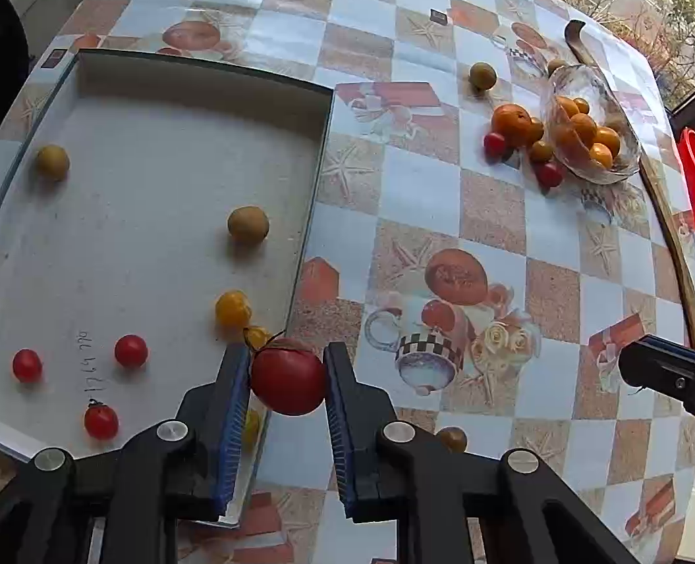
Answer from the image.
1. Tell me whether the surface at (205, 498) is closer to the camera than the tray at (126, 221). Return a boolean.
True
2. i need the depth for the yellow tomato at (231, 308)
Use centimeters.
22.8 cm or so.
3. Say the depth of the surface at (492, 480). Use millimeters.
Around 74 mm.
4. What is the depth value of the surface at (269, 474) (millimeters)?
Looks like 231 mm.
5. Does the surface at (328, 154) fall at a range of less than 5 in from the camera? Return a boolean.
False
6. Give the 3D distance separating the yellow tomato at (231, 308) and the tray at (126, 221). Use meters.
Roughly 0.098 m in a straight line.
